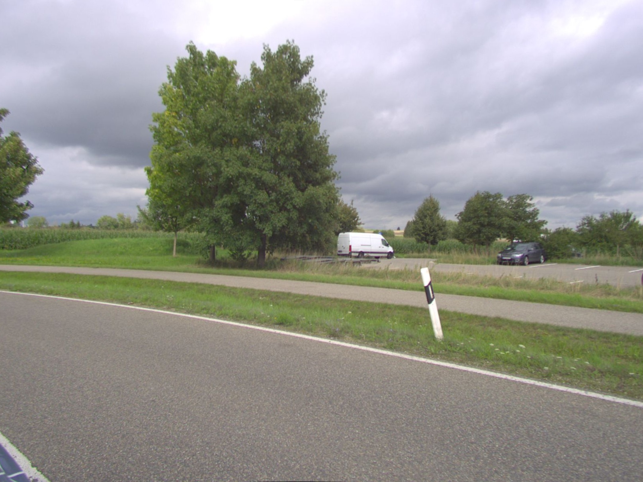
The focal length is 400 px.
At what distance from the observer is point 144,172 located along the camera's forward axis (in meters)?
21.4

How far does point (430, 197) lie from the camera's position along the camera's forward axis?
48684 millimetres

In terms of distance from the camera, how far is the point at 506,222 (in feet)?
94.9

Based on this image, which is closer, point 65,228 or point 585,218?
point 65,228

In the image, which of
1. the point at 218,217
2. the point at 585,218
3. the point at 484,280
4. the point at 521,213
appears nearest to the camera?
the point at 484,280

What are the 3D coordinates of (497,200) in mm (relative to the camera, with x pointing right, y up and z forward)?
(13077, 2939, 30542)

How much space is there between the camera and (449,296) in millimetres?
10780

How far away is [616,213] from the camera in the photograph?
44684mm

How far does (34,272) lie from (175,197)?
7704 mm

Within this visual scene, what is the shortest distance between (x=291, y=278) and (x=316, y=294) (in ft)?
13.9

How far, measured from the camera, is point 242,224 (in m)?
19.0

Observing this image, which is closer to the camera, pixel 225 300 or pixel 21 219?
pixel 225 300

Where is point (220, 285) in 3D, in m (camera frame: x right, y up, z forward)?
(-3.35, -1.43, 13.15)

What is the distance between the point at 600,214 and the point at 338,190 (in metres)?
50.6

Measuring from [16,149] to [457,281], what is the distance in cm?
2950

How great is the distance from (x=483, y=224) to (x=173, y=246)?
2530cm

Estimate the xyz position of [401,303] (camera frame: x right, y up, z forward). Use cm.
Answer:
(191, -144, 973)

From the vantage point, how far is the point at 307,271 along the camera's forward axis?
715 inches

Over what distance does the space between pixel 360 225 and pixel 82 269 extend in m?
32.1

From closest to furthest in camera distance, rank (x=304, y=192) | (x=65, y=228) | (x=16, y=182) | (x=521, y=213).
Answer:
1. (x=304, y=192)
2. (x=16, y=182)
3. (x=521, y=213)
4. (x=65, y=228)

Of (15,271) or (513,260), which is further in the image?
(513,260)

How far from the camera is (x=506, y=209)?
1367 inches

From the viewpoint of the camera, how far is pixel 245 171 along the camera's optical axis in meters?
16.4
